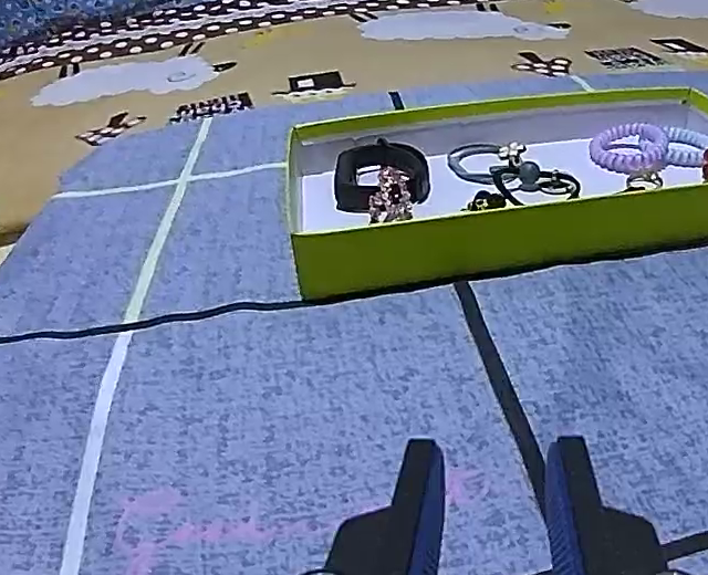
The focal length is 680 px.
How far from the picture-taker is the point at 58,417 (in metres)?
0.259

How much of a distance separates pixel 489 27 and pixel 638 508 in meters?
1.009

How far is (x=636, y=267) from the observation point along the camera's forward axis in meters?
0.299

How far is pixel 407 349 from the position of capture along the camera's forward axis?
10.71 inches

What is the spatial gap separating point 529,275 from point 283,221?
0.146 m

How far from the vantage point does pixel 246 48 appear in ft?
3.503

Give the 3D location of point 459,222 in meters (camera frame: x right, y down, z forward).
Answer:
(0.046, -0.028, 0.295)

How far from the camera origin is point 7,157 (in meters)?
0.749

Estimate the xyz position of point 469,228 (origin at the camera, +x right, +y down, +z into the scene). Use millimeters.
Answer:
(51, -26, 297)

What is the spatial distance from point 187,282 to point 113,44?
3.456 feet

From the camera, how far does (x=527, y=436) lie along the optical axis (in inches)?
8.73

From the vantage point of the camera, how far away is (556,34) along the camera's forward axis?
97.5 cm

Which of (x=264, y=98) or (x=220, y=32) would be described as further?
(x=220, y=32)

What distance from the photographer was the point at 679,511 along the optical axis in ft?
0.602

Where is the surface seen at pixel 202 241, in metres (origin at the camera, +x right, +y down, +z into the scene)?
(-0.085, -0.025, 0.375)

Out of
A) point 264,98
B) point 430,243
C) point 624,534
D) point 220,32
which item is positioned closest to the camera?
point 624,534

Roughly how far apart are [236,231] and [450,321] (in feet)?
0.492

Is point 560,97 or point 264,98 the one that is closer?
point 560,97

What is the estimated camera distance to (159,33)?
4.049 feet

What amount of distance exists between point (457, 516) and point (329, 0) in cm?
131.7

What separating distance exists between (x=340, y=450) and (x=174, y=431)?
66mm

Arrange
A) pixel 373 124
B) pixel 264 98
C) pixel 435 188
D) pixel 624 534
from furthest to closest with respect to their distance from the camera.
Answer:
pixel 264 98 → pixel 373 124 → pixel 435 188 → pixel 624 534

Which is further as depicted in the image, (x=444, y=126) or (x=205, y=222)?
(x=444, y=126)
